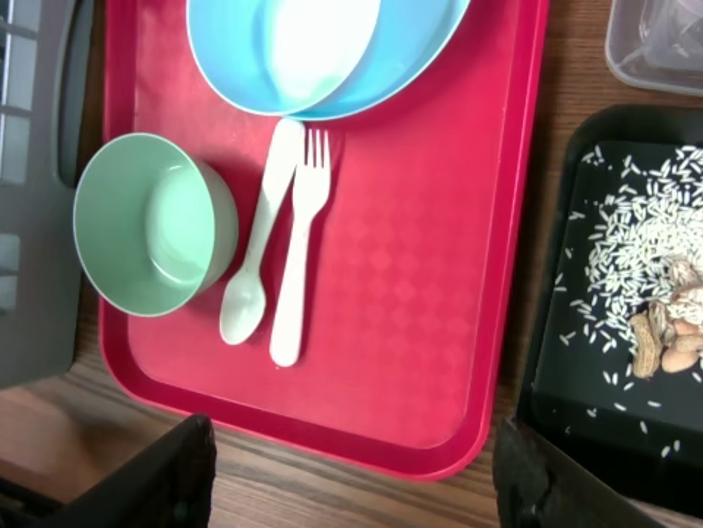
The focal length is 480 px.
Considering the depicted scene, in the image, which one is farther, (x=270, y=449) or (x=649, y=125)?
(x=270, y=449)

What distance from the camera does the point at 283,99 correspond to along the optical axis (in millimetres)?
308

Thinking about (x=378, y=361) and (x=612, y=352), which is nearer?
(x=612, y=352)

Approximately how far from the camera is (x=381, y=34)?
0.272 meters

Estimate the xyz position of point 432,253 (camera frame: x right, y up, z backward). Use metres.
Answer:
(0.050, 0.007, -0.290)

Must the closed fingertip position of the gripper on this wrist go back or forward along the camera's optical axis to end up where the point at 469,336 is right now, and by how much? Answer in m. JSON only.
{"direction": "forward", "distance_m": 0.193}

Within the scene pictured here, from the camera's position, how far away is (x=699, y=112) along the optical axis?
0.232 m

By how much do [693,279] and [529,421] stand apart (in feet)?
0.376

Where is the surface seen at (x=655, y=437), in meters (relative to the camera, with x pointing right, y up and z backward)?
(0.167, -0.095, -0.258)

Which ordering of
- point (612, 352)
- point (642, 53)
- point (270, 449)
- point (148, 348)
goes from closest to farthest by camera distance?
point (642, 53)
point (612, 352)
point (270, 449)
point (148, 348)

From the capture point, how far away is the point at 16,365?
36.7 centimetres

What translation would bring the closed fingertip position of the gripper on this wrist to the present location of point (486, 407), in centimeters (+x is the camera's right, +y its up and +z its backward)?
(7.8, -4.8, -17.8)

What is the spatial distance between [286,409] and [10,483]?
32.4 cm

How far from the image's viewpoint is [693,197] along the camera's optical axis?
24.1 cm

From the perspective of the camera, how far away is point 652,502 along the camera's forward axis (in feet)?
0.791

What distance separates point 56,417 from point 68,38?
317mm

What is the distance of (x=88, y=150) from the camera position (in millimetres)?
375

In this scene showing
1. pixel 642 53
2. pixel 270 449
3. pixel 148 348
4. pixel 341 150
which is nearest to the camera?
pixel 642 53

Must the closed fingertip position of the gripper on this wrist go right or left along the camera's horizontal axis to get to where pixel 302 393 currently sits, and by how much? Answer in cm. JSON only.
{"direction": "left", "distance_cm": 3.4}

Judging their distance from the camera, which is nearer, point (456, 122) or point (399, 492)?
point (456, 122)

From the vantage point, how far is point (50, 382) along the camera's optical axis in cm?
42.3

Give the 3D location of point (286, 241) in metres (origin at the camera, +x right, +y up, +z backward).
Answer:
(-0.044, 0.015, -0.321)

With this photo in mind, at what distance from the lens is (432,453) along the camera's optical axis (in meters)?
0.299

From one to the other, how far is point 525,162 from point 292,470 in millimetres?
261

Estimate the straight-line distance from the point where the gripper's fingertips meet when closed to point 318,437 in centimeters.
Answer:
24.4

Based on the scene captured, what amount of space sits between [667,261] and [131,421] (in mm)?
401

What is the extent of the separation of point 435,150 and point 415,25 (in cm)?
7.2
